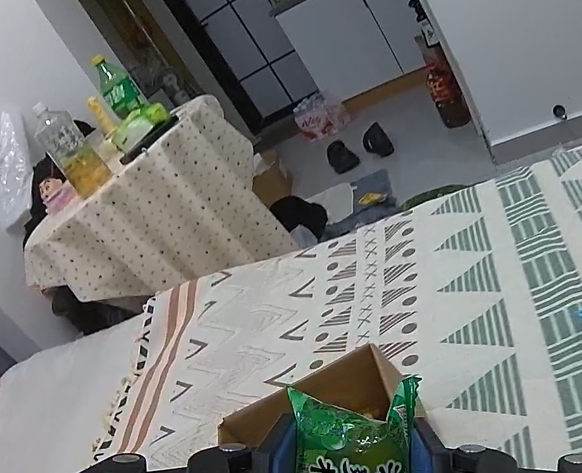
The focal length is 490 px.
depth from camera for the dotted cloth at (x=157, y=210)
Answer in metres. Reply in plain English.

Measured from the camera, the dotted cloth at (x=157, y=210) is 0.95 m away.

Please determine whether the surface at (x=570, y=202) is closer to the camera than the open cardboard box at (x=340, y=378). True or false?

False.

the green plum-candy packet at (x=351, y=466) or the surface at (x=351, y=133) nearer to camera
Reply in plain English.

Of the green plum-candy packet at (x=351, y=466) and the surface at (x=351, y=133), nearest the camera position is the green plum-candy packet at (x=351, y=466).

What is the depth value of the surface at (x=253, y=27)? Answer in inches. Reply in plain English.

From the lens, the surface at (x=253, y=27) is about 121 in away.

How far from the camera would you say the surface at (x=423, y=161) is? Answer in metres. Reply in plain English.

The surface at (x=423, y=161) lies at roughly 1.82 m from the camera.

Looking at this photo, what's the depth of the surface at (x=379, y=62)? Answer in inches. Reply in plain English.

The estimated depth of the surface at (x=379, y=62) from the camera is 101 in.

